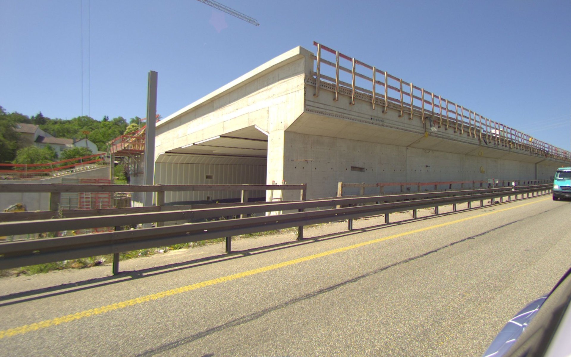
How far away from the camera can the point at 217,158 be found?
90.9 feet

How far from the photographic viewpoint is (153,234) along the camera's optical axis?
1939 cm

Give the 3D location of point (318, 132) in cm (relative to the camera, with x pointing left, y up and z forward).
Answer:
(-167, 181, 1318)

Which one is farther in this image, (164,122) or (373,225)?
(164,122)

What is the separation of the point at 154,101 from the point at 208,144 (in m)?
10.1

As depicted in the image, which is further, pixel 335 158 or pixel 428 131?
pixel 428 131

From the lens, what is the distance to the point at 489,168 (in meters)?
28.9

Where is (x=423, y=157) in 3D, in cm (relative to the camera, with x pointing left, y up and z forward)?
(-953, 114, 1989)

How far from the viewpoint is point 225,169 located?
29266 mm

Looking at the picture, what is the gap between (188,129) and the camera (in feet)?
64.1

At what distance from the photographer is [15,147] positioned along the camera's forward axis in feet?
190

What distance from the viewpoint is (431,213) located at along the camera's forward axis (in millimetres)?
12068

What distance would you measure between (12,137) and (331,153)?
71125 mm

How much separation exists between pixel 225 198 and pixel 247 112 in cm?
1632

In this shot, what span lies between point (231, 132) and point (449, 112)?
14.5 m

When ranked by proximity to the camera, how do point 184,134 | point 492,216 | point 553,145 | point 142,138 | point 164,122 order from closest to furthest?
point 492,216 < point 184,134 < point 164,122 < point 142,138 < point 553,145

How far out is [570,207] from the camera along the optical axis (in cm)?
1500

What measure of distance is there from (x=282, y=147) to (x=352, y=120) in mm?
3521

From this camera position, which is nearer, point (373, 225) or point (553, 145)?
point (373, 225)

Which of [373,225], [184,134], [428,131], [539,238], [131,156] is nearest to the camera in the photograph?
[539,238]

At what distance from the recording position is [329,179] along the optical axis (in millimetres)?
13767

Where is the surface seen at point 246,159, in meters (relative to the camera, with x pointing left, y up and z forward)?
(3.60, 1.51, 29.76)

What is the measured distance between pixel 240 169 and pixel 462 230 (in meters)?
24.0
